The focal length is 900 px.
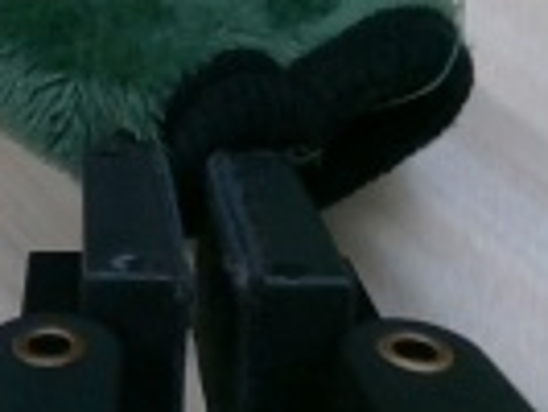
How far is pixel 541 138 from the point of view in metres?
0.151

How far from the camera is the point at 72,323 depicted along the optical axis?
0.071 m

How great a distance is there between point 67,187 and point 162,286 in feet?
0.256

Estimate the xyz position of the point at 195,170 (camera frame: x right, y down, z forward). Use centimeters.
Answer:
(-0.9, -0.4, 9.7)

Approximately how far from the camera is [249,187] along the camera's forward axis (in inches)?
3.53

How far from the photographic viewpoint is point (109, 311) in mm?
74

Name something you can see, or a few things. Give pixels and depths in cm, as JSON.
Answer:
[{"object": "black cuff", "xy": [339, 80], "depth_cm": 10.1}]

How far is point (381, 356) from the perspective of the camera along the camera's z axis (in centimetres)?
7.2

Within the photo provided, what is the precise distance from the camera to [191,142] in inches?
3.81

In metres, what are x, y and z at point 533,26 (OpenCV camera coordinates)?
(0.042, -0.030, 0.160)

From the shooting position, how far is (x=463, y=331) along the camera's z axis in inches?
5.44

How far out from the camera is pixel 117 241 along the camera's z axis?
0.256 feet
